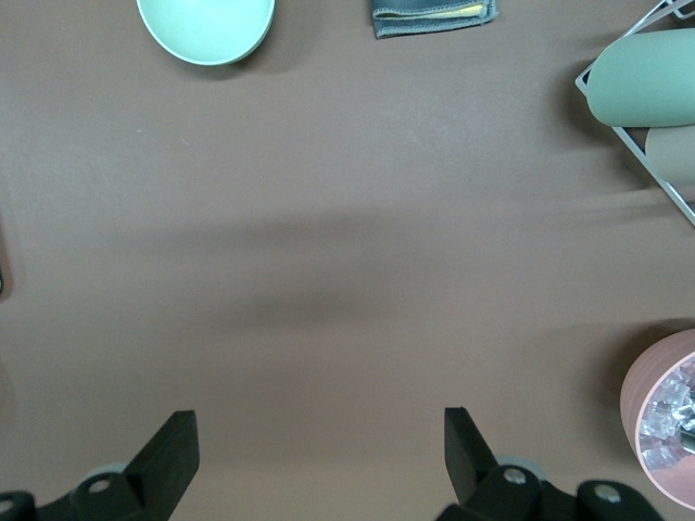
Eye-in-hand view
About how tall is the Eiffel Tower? About 330 metres
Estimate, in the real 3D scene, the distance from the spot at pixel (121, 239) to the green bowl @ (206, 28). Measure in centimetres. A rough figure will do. ~26cm
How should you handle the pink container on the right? Keep it upright and grip it gently so the clear chunks inside don't spill.
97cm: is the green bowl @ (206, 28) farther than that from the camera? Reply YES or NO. NO
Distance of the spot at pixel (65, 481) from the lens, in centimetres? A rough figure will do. ~60cm
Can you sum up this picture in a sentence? Black gripper fingers reach in over a mostly bare brownish-grey surface, with several household-looking items around its edges.
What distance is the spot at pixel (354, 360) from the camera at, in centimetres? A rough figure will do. ~52cm
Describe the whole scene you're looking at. You're looking at a plain brownish-grey surface with a large empty area in the middle, and your black gripper fingers show at the bottom. A mint-green bowl and a folded blue cloth sit along the top edge. On the right are a pale wire rack holding rounded green and whitish items, and a pink container with clear, ice-like chunks in it.
